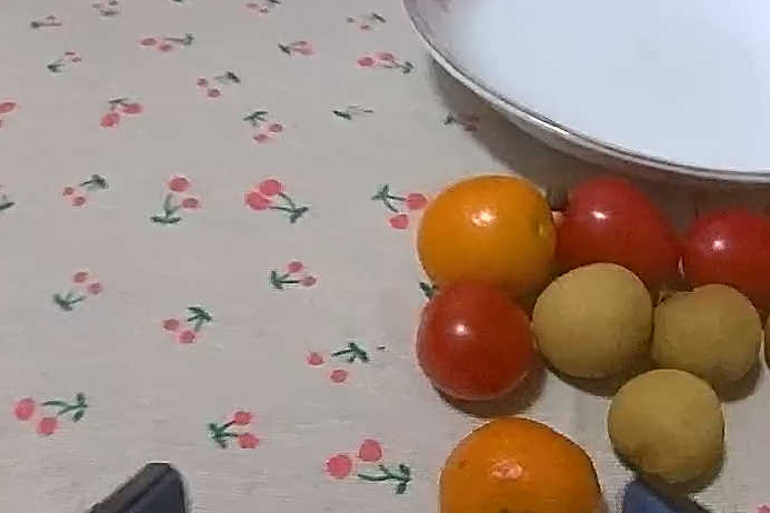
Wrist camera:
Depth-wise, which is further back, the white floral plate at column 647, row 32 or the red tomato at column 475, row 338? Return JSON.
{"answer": "white floral plate"}

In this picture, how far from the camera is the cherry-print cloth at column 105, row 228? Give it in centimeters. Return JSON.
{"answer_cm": 23.3}

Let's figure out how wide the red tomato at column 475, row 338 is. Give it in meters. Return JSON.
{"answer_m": 0.028}

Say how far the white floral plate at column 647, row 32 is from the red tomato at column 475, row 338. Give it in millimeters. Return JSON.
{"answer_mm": 171}

